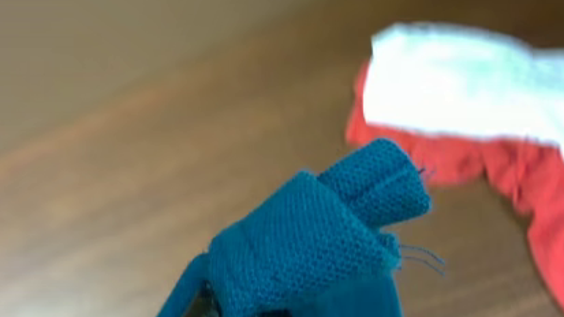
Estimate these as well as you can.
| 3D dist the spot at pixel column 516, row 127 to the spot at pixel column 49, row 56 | 60.7 cm |
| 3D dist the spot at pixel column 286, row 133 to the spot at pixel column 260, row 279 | 54.3 cm |
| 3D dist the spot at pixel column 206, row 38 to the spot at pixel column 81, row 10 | 19.6 cm |
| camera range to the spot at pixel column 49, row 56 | 59.0 cm |
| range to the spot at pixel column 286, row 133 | 61.8 cm |
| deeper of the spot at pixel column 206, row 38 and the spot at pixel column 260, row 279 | the spot at pixel column 206, row 38 |
